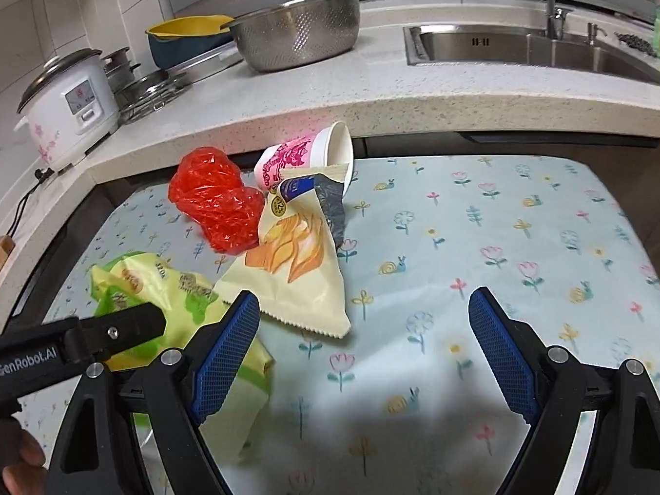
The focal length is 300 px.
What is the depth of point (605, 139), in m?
0.26
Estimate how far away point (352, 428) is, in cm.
13.1
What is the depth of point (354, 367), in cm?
15.9
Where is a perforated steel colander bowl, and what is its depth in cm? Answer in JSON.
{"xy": [296, 33], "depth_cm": 40.4}
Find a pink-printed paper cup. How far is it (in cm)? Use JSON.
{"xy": [328, 147], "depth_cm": 26.1}
